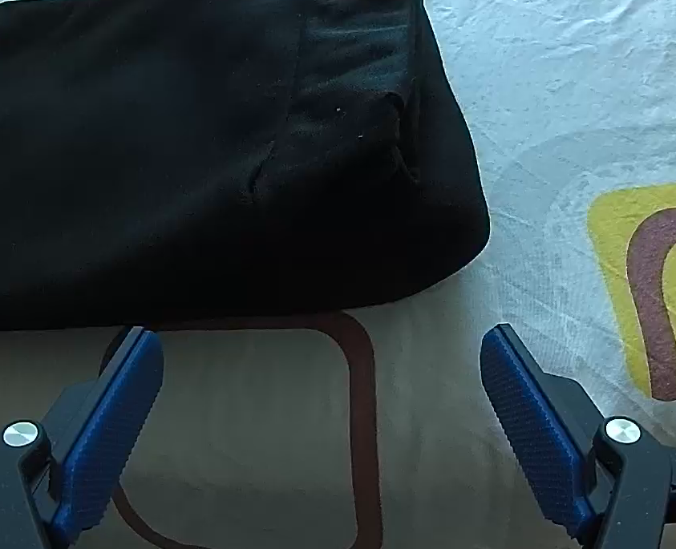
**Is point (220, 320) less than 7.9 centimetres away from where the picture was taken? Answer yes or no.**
No

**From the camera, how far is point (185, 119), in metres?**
~0.150 metres

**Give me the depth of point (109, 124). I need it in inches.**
~6.3 inches

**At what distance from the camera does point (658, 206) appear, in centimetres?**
~15.0 centimetres

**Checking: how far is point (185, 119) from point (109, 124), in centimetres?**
~3.6 centimetres

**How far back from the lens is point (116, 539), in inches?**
~4.9 inches

